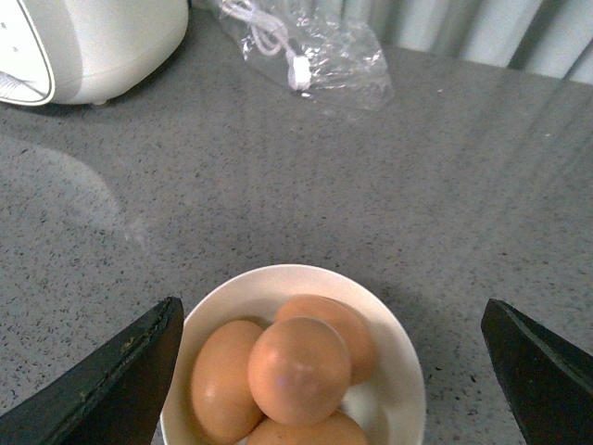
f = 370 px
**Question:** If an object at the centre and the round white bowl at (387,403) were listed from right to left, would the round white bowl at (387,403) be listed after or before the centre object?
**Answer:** before

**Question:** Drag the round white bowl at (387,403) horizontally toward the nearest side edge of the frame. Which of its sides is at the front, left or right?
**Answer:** right

